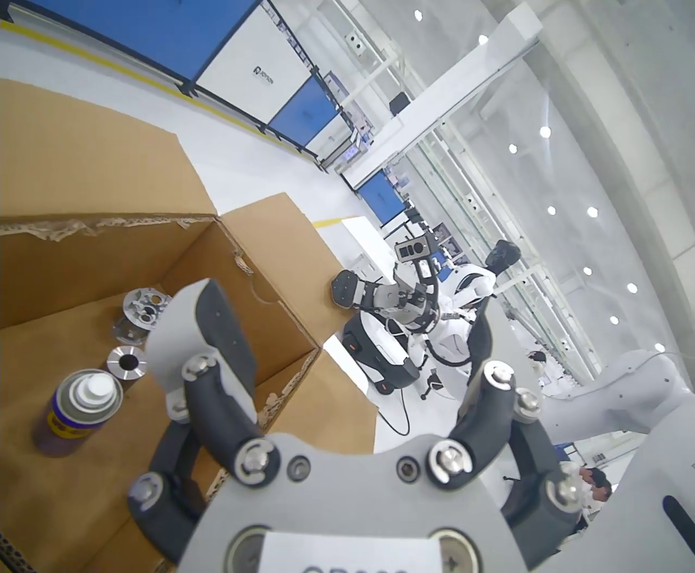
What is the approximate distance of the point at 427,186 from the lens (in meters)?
6.350

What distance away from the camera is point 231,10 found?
204.5 centimetres

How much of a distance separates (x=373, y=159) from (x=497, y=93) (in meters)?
2.782

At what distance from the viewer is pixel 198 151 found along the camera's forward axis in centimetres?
214.5

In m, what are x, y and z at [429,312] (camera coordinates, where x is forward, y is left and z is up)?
(0.401, -0.117, -0.039)

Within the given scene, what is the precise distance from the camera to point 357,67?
212.65 inches

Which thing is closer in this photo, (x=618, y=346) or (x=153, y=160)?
(x=153, y=160)

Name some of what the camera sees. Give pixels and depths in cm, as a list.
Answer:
- spray can (76,412): 16.7 cm
- small metal cylinder (127,361): 25.6 cm

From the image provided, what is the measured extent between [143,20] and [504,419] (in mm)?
3076

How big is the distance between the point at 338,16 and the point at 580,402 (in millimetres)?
7397

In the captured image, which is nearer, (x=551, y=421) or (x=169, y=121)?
(x=551, y=421)

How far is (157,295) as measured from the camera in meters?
0.314

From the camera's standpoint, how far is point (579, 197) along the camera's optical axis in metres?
4.967

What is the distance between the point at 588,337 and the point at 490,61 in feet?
20.596

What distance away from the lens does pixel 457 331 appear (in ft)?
1.416

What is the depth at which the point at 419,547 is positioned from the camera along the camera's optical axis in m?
0.044

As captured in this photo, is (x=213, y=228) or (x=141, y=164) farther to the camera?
(x=213, y=228)

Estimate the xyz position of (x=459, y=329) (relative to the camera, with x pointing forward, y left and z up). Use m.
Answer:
(0.433, -0.175, -0.072)
